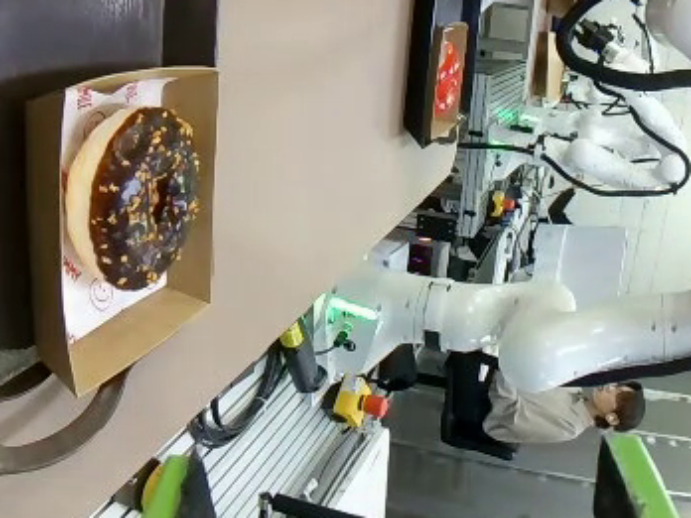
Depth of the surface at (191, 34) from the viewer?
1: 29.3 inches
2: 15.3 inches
2: 15.3 inches
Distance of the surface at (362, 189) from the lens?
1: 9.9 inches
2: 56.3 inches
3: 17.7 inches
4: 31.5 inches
4: 31.5 inches
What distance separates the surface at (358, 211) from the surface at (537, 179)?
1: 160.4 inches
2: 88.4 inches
2: 88.4 inches
